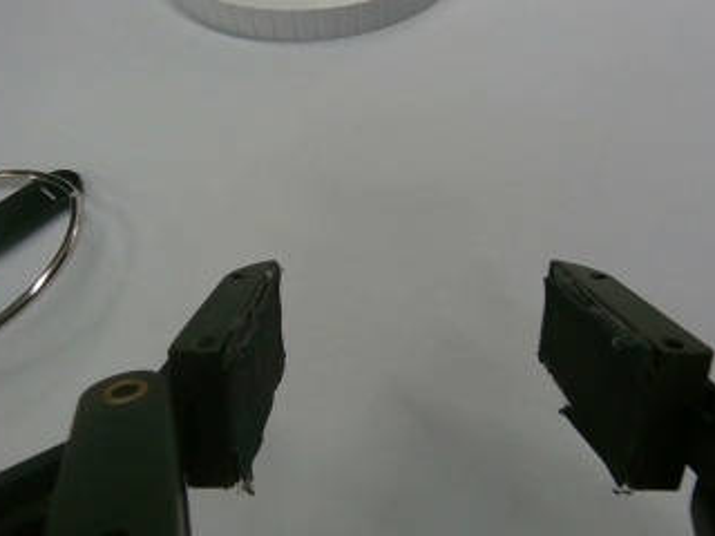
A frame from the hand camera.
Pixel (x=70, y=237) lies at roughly 0.159m from the camera.
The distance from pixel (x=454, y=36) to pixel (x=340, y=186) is 0.107m.
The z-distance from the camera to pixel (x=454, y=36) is 0.234m.
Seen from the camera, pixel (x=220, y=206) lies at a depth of 0.186m.
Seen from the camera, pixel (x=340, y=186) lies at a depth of 0.189m.
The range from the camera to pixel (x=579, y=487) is 0.132m.
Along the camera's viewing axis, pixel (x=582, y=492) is 0.132m out.
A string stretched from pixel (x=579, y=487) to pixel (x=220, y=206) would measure 0.151m.
